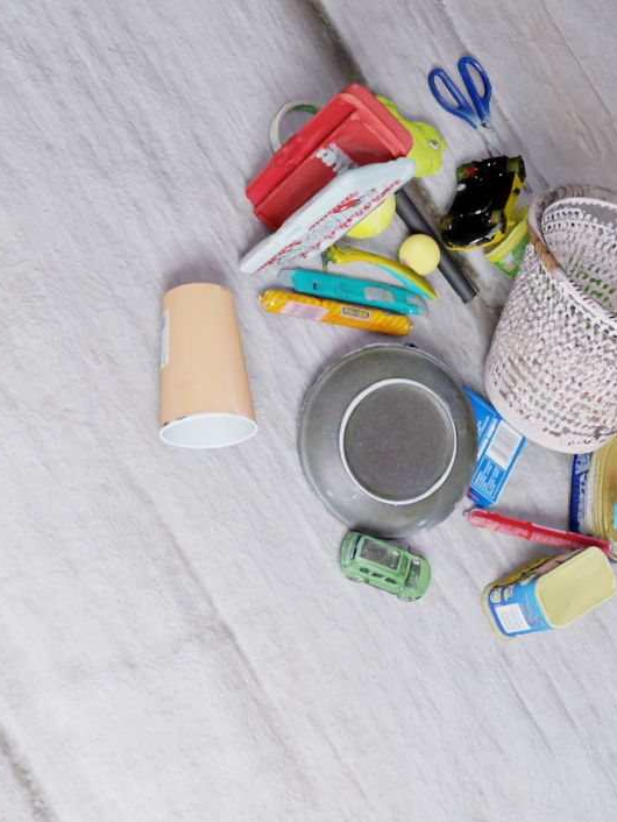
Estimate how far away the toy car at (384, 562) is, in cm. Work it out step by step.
Opposite edges: (339, 549), (430, 584)
Real span across the view ≈ 8.6 cm
Span in pixels = √((430 − 339)² + (584 − 549)²) = 97 px
Focal length ≈ 1070 px
Depth = focal length × real span ÷ span in pixels = 1070 × 8.6 ÷ 97 = 94.9 cm
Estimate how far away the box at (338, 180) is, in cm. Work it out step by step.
Opposite edges: (238, 268), (397, 120)
Real span across the view ≈ 18.3 cm
Span in pixels = √((397 − 238)² + (268 − 120)²) = 217 px
Depth = focal length × real span ÷ span in pixels = 1070 × 18.3 ÷ 217 = 90.2 cm
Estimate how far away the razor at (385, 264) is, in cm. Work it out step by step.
Opposite edges: (321, 256), (435, 292)
Real span across the view ≈ 11.5 cm
Span in pixels = √((435 − 321)² + (292 − 256)²) = 120 px
Depth = focal length × real span ÷ span in pixels = 1070 × 11.5 ÷ 120 = 102.5 cm
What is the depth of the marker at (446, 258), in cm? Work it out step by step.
Opposite edges: (395, 194), (474, 298)
Real span across the view ≈ 13.2 cm
Span in pixels = √((474 − 395)² + (298 − 194)²) = 131 px
Depth = focal length × real span ÷ span in pixels = 1070 × 13.2 ÷ 131 = 107.8 cm
